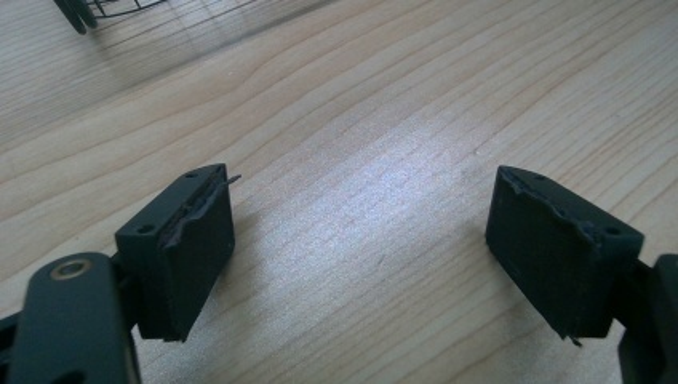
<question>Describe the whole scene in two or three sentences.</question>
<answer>A light wood-grain surface fills most of the view, with a soft patch of glare near the middle. The dark jaws of a gripper come in from the left and right, open with nothing between them. Part of a dark wire object shows at the top left edge.</answer>
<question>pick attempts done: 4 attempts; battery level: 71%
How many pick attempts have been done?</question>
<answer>4 attempts</answer>
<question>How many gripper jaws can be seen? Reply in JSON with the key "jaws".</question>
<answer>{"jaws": 2}</answer>
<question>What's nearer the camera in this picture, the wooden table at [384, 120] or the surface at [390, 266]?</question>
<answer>the surface at [390, 266]</answer>
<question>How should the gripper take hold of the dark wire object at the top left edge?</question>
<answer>Gently, by one of its wires.</answer>
